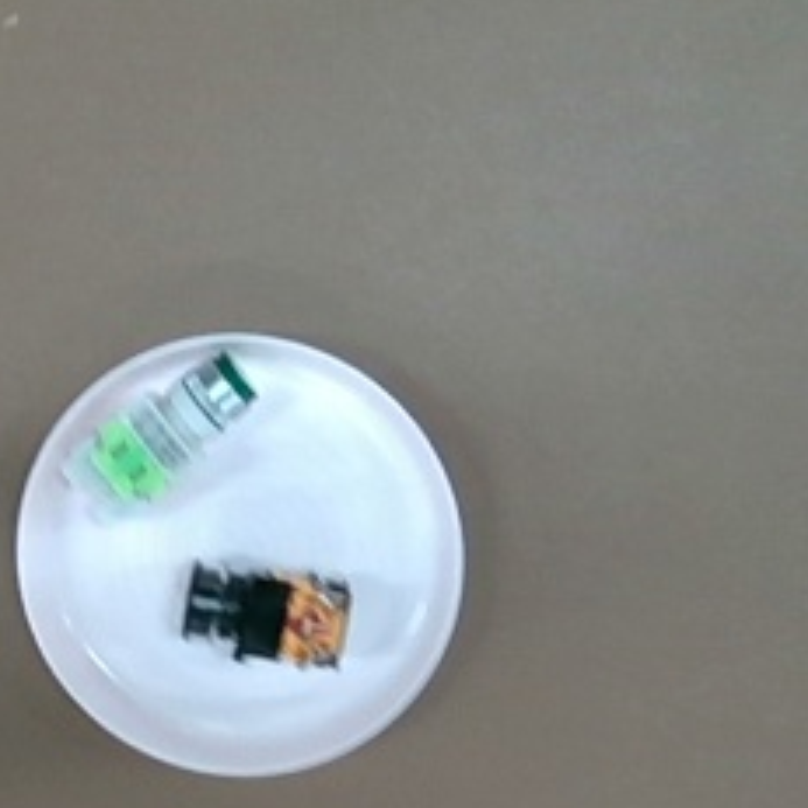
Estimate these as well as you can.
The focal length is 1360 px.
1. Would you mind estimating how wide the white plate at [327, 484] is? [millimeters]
186 mm
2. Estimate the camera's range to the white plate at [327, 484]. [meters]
0.567 m
